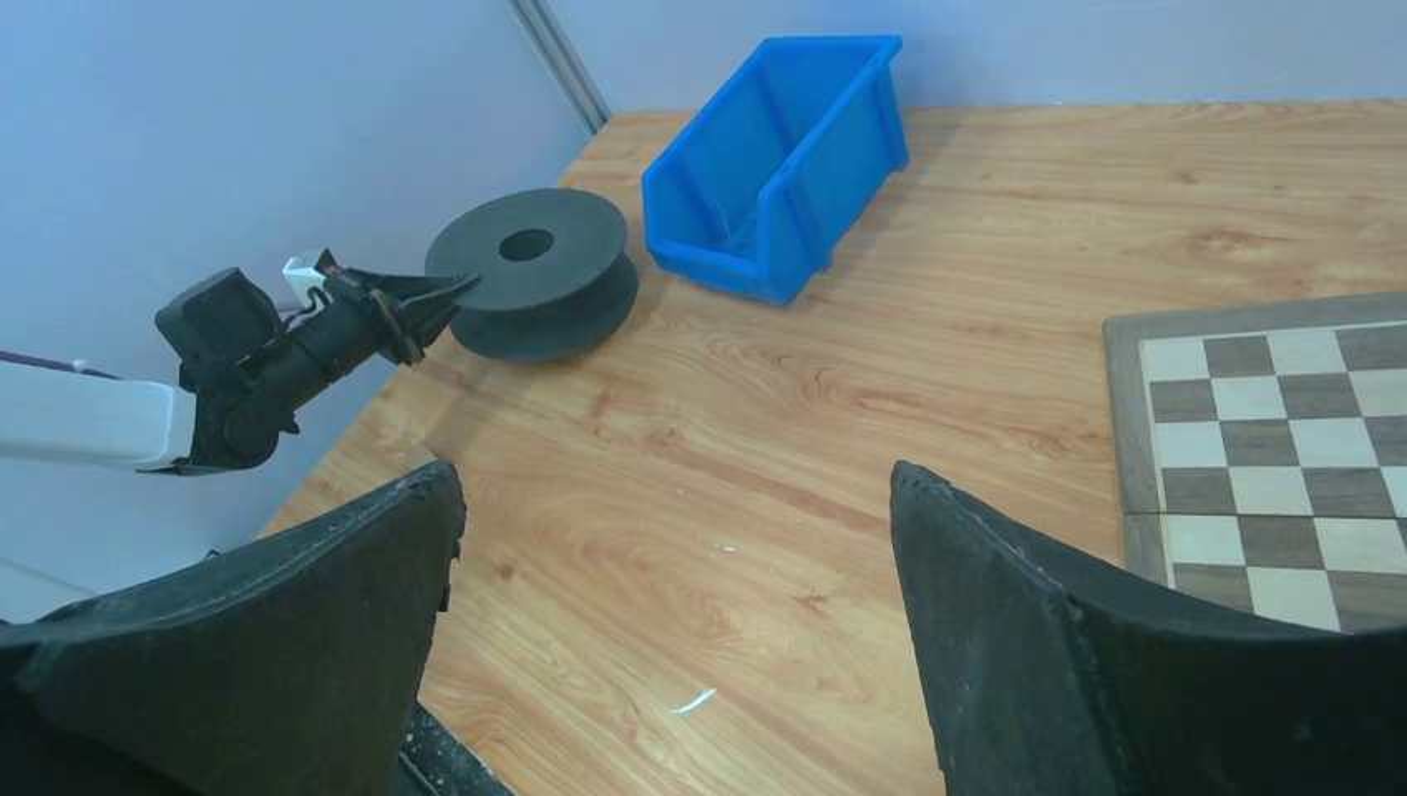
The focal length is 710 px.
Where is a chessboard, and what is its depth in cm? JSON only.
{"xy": [1258, 390], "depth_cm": 39.8}
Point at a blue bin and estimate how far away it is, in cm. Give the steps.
Pixel: (774, 206)
Edge pixels: (684, 276), (898, 38)
Apparent size = √((898 − 684)² + (276 − 38)²) = 320 px
Physical size ≈ 27.3 cm
Distance = focal length × physical size / apparent size = 710 × 27.3 / 320 = 60.6 cm
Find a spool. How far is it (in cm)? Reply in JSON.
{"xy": [540, 241], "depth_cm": 72.6}
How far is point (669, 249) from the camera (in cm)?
65.8
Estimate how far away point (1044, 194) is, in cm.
58.3
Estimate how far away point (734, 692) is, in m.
0.449
